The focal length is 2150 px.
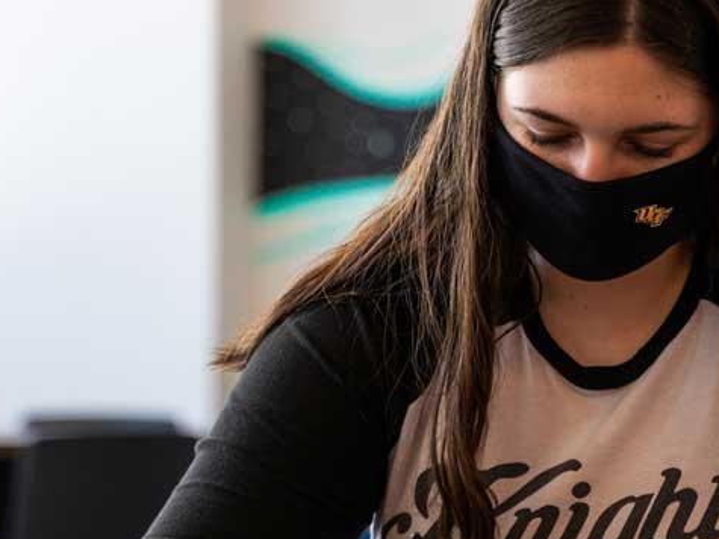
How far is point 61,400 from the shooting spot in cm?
494

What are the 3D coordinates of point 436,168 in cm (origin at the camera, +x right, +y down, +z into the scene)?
(6, -8, 174)

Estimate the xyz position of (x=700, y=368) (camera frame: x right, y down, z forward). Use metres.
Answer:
(0.26, 0.08, 1.66)

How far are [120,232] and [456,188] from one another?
3.23 metres

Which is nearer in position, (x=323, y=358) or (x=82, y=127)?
(x=323, y=358)

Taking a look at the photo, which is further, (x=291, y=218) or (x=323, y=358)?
(x=291, y=218)

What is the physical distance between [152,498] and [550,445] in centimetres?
196

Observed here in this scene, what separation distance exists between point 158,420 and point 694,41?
9.91 feet

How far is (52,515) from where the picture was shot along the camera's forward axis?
3537mm

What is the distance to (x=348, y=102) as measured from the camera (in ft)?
16.4

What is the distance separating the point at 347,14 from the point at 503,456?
135 inches

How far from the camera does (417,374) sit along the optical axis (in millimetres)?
1678

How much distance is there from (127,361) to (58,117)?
577mm

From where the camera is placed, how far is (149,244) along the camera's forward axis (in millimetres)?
4864

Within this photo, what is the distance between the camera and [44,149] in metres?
4.92

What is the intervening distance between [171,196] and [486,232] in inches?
127

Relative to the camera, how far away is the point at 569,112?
1581 mm

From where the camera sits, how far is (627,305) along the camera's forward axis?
171 cm

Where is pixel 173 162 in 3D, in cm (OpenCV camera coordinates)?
(-42, -24, 486)

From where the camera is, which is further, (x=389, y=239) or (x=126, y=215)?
(x=126, y=215)

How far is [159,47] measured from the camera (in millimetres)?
4863
